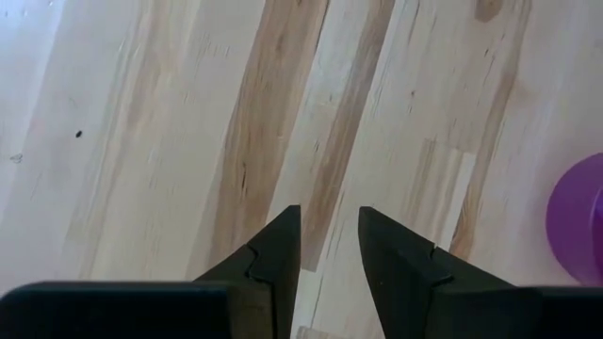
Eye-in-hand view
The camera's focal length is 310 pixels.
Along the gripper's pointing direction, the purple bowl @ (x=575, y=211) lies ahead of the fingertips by 7.7 centimetres.
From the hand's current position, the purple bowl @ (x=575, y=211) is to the right.
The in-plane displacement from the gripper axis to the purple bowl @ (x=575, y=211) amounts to 16.4 centimetres to the right and 3.4 centimetres down.
